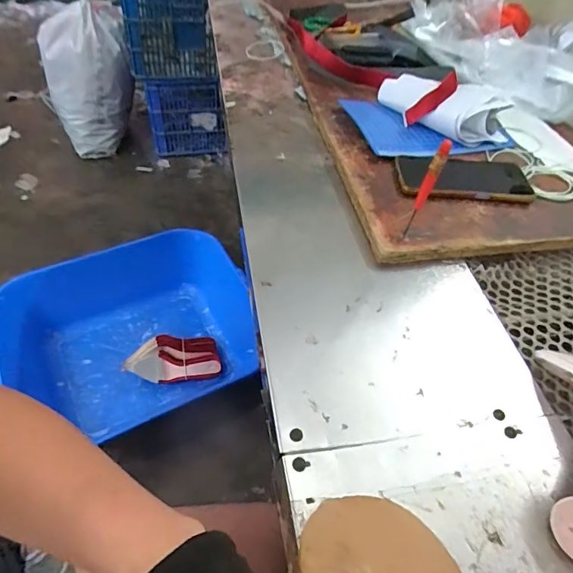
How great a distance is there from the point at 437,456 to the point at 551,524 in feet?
0.27

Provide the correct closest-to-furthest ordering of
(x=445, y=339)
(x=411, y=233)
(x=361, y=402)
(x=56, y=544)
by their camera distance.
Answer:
(x=56, y=544)
(x=361, y=402)
(x=445, y=339)
(x=411, y=233)

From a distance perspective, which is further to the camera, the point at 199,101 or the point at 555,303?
the point at 199,101

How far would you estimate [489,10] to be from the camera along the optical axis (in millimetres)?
782

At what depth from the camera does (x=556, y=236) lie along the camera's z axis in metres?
0.51

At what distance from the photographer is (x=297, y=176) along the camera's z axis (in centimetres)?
58.7

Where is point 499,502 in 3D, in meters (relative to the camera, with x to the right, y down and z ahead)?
(0.155, 0.158, 0.321)

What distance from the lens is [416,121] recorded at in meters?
0.61

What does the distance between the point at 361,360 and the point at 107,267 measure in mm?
987

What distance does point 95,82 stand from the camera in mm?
1585

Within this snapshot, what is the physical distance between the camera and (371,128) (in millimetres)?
608

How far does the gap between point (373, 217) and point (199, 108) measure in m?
1.49

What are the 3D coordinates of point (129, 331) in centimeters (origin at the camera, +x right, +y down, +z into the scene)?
(-44.8, 12.9, 125.8)

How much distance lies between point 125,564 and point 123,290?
112.3 centimetres

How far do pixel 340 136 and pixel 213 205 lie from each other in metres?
1.08

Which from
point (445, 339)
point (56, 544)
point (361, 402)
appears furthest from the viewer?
point (445, 339)

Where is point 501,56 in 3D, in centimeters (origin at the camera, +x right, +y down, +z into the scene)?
(34.5, -36.9, 70.8)

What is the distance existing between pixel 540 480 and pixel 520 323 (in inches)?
6.81

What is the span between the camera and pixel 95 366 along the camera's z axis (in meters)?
1.15

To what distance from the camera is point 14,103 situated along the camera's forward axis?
202.8cm

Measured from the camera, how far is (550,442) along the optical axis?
35.4 cm

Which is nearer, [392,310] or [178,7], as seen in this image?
[392,310]

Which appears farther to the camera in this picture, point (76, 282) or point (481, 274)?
point (76, 282)
